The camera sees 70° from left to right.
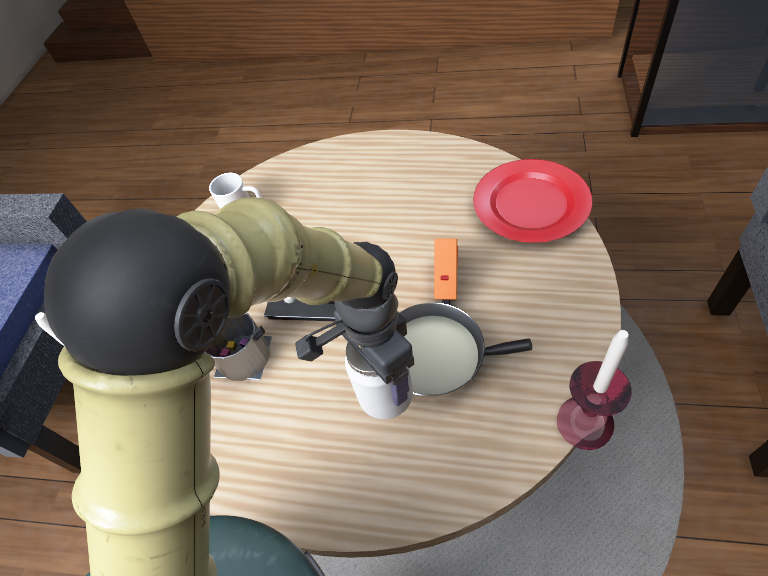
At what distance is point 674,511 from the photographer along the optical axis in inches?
59.31

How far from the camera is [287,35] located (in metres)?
3.033

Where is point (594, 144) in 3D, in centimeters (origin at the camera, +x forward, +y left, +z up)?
(239.7, -92.8, 63.3)

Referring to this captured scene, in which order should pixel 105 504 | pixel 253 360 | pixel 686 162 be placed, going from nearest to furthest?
pixel 105 504
pixel 253 360
pixel 686 162

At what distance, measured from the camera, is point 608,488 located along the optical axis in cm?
156.3

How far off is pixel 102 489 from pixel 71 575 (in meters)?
1.677

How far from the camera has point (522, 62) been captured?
2819 mm

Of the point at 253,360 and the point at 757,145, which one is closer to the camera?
the point at 253,360

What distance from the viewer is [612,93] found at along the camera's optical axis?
258.1 cm

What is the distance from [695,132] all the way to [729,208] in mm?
447

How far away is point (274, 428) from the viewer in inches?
39.50

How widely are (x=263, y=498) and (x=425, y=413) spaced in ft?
1.035

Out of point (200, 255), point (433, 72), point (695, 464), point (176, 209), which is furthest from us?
point (433, 72)

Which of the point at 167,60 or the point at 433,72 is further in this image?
the point at 167,60

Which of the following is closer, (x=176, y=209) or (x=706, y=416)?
(x=706, y=416)

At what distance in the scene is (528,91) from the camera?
267.4cm

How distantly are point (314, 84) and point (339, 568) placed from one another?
2.382 m

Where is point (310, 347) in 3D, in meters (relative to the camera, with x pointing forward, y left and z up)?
(0.650, 0.088, -0.071)

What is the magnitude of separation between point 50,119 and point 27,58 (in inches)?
27.61

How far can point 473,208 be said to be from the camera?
125.7 centimetres

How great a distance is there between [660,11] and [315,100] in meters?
1.653

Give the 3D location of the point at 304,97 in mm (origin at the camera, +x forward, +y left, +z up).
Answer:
(2894, 423, 1014)

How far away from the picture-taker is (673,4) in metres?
1.920
